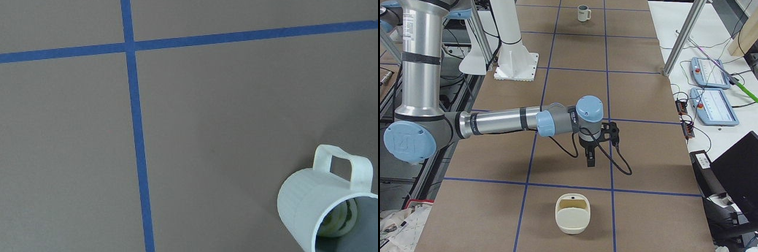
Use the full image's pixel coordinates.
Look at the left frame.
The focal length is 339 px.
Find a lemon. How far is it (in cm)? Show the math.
Pixel: (337, 219)
Opposite edges: (324, 237), (356, 205)
Apparent span = √((356 − 324)² + (237 − 205)²) = 45 px
True span ≈ 4.6 cm
Depth = focal length × true span / apparent span = 339 × 4.6 / 45 = 34.7 cm
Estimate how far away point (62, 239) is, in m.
0.359
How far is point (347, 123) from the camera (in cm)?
37.1
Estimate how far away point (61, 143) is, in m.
0.358
